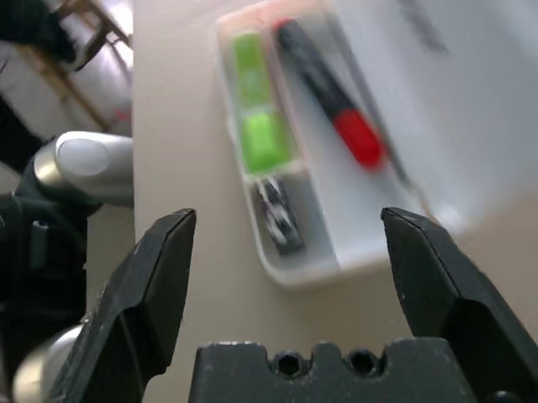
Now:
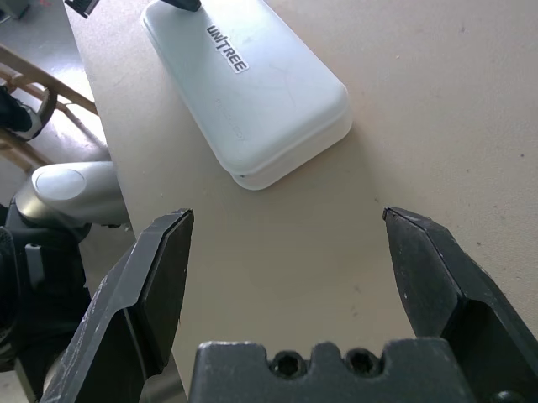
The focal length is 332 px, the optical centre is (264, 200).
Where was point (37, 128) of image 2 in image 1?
[81, 62]
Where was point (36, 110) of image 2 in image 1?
[84, 43]
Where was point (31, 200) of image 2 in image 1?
[50, 166]
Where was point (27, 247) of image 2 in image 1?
[34, 224]
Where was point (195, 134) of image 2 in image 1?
[236, 193]
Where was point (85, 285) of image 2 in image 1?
[84, 267]
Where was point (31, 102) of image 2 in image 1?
[81, 34]
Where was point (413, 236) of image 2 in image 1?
on the gripper
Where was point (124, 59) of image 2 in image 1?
[178, 60]
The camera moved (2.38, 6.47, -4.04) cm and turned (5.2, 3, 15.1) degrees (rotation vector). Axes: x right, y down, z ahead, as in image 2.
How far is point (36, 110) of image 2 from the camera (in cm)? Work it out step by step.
Same point in image 1: (84, 43)
Lens distortion: small
With the camera's turn undone = (84, 43) rotated by (-5.2, -3, -15.1) degrees = (36, 127)
Shift in y = 127 − 110 = 17 px
Pixels from centre = 127 − 200 = -73 px
Depth = (focal length × move down − pixels from centre × move ahead) / shift = (332 × 6.47 − (-73) × (-4.04)) / 17 = (2148.04 − 294.92) / 17 = 1853.12 / 17 = 109.0 cm
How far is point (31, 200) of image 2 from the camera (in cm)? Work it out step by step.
Same point in image 1: (50, 166)
Lens distortion: small
With the camera's turn undone = (50, 166) rotated by (-5.2, -3, -15.1) degrees = (27, 257)
Shift in y = 257 − 200 = 57 px
Pixels from centre = 257 − 200 = 57 px
Depth = (focal length × move down − pixels from centre × move ahead) / shift = (332 × 6.47 − 57 × (-4.04)) / 57 = (2148.04 − (-230.28)) / 57 = 2378.32 / 57 = 41.7 cm
